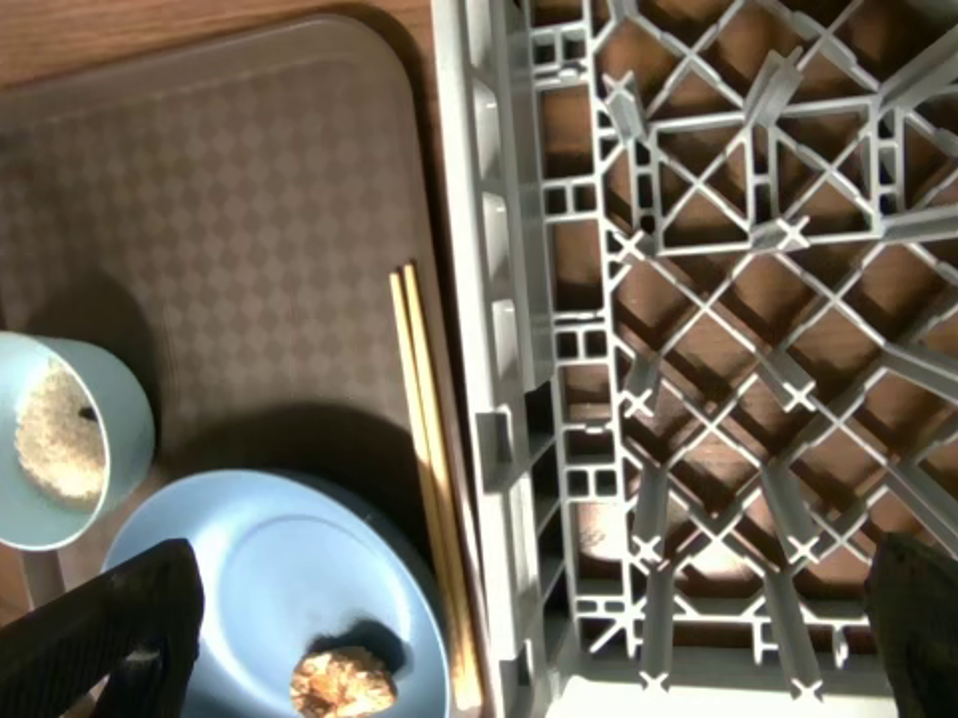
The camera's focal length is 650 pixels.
Teleop check — nudging the hand 10cm forward, would it still be short of the serving tray at x=208, y=200?
Yes
Teleop check — nudging the hand 40cm forward, would it still be short of the rack at x=805, y=300?
No
Gripper-to-serving tray at x=208, y=200 alignment offset, please. Answer in centimeters. Leave out the unit. Positive means right and up.
-18.2, 0.2
